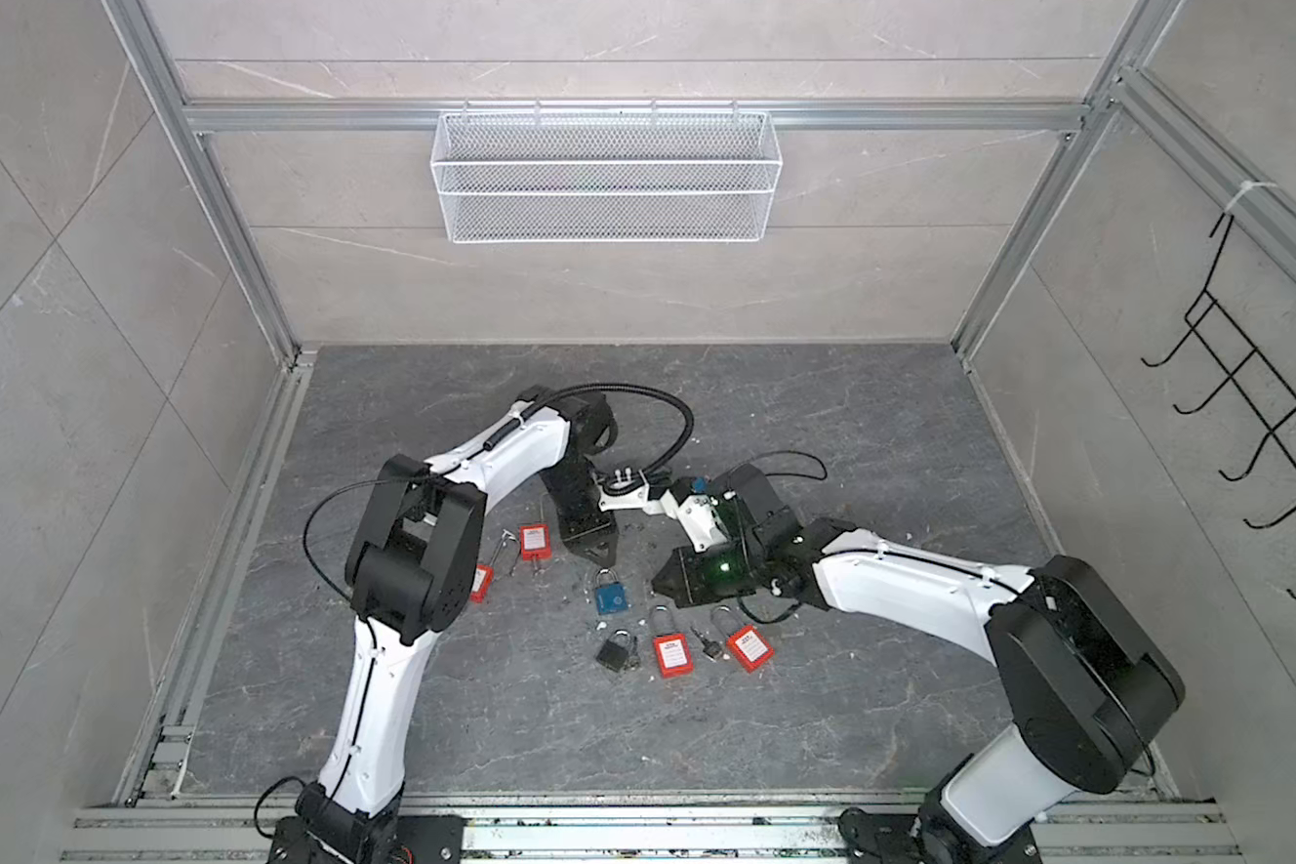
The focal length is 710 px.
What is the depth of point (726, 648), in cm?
89.3
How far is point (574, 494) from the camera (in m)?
0.850
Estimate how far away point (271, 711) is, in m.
0.854
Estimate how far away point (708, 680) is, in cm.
87.3
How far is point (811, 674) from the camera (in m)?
0.877
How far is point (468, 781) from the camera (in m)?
0.802
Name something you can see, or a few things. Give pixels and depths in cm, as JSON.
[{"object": "small black padlock", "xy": [614, 652], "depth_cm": 89.2}, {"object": "blue padlock", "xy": [612, 596], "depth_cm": 93.0}]
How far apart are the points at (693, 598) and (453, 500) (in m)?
0.332
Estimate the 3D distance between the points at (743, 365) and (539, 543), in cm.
48.2
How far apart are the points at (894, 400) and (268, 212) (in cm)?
102.4
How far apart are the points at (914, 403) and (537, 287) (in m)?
0.648
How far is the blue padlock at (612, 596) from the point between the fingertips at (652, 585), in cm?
7.1
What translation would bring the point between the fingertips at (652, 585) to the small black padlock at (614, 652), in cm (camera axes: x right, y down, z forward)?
-4.7, 8.6, 0.6
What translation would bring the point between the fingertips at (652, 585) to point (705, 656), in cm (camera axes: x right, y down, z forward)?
6.6, 9.0, 0.3
